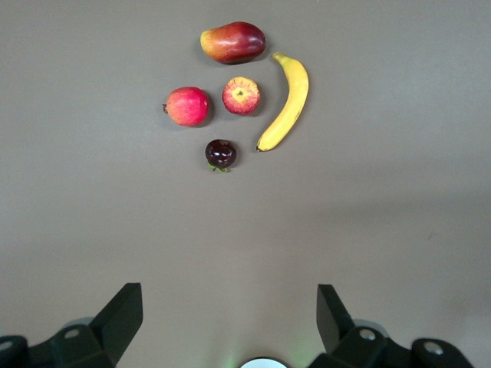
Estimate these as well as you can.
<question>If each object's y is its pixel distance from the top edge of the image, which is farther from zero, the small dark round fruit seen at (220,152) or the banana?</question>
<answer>the small dark round fruit</answer>
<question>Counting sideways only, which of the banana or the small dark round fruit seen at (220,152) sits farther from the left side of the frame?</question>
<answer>the banana</answer>
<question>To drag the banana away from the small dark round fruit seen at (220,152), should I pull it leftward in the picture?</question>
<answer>no</answer>
